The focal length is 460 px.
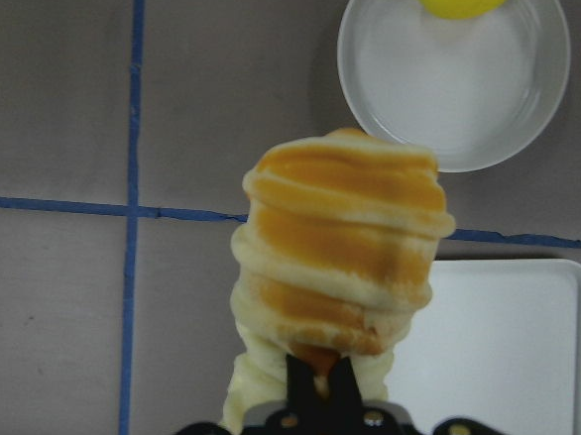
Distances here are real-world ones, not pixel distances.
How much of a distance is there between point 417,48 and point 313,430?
1.239ft

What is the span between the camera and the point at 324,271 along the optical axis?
13.6 cm

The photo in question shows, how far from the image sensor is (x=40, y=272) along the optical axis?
43.4 centimetres

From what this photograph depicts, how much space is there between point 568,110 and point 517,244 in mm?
131

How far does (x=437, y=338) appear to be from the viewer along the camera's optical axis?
436 millimetres

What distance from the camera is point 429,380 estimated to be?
43.9 cm

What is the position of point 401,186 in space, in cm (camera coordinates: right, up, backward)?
(3.3, 0.9, -13.8)

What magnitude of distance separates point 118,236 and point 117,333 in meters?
0.094

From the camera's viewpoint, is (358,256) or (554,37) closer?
(358,256)

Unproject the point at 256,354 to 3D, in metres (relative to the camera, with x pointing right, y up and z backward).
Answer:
(-0.011, -0.044, -0.147)

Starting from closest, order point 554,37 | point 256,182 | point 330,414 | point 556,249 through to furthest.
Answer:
point 330,414
point 256,182
point 554,37
point 556,249

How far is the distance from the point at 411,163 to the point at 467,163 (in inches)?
11.66

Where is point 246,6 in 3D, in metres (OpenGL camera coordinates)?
(-0.040, 0.191, -0.412)

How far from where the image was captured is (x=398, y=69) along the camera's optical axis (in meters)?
0.410

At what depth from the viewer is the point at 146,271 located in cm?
43.3

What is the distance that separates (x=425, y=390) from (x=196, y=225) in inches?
10.59

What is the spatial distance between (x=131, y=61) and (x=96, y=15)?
0.171ft

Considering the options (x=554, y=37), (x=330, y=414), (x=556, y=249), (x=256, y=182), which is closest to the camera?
(x=330, y=414)

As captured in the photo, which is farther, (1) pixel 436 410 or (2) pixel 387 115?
(1) pixel 436 410

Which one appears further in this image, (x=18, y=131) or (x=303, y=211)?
(x=18, y=131)

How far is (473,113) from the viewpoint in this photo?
1.365 ft

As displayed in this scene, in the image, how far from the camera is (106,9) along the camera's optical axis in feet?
1.354

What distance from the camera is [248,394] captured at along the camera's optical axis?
14.8cm
